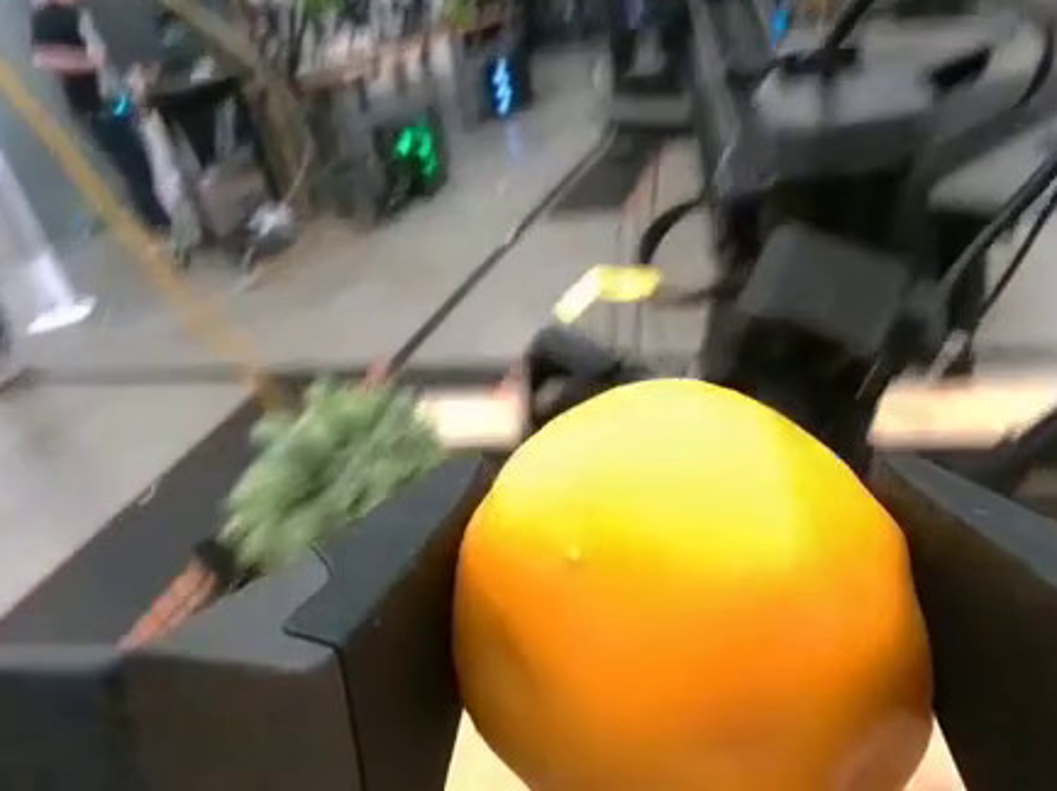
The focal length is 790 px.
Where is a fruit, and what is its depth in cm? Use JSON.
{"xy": [689, 628], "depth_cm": 7.5}
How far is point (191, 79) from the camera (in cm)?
411.5
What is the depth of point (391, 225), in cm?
447.4
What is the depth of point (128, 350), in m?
3.48
